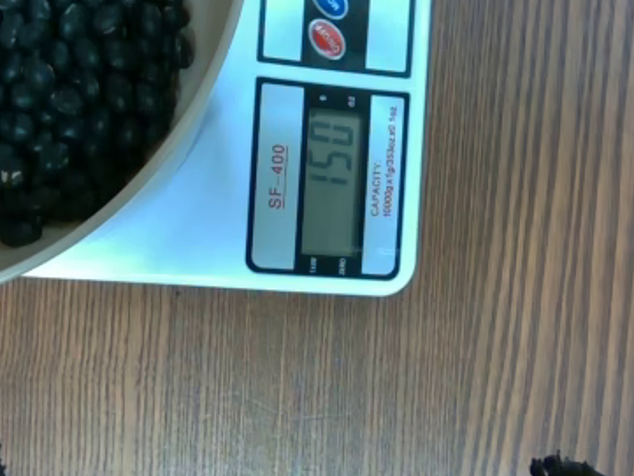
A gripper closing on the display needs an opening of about 0.019 metres.
